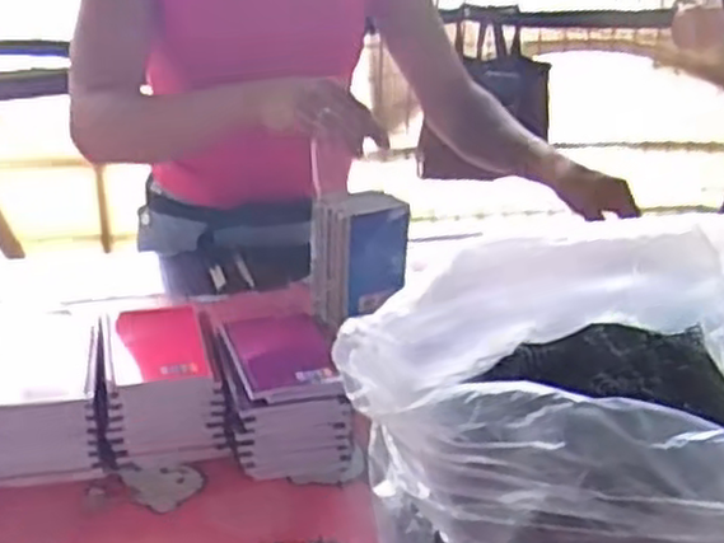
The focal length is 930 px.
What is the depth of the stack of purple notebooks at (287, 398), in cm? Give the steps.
Opposite edges: (292, 313), (293, 481)
Physical size ≈ 14.5 cm
Size in the image = sqrt((293 - 292)^2 + (481 - 313)^2) = 168 px
Distance from the camera = focal length * physical size / size in the image = 930 * 14.5 / 168 = 80.3 cm
